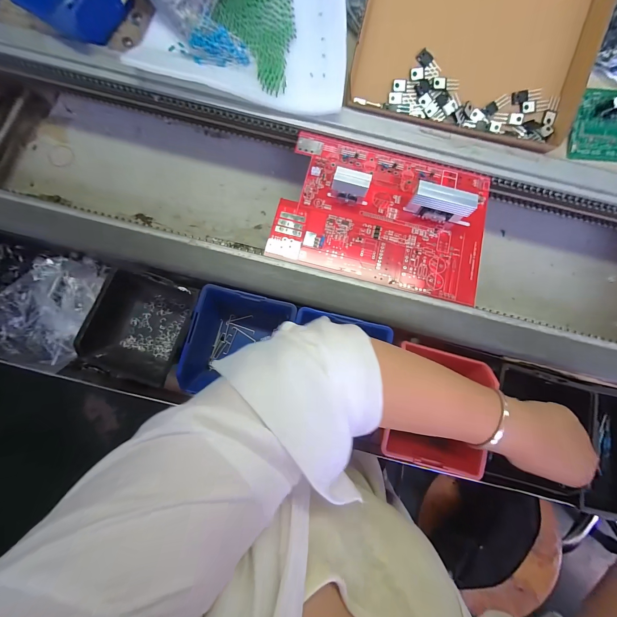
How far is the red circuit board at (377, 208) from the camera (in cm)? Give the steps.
Endpoints: (278, 202), (481, 252)
Physical span: about 27.6 cm
Apparent span = sqrt((481 - 278)^2 + (252 - 202)^2) = 209 px
Focal length: about 270 px
Depth = focal length * physical span / apparent span = 270 * 27.6 / 209 = 35.7 cm
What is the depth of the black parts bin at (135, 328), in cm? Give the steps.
Endpoints: (157, 278), (114, 377)
Physical span: about 13.7 cm
Apparent span = sqrt((157 - 114)^2 + (377 - 278)^2) = 108 px
Depth = focal length * physical span / apparent span = 270 * 13.7 / 108 = 34.2 cm
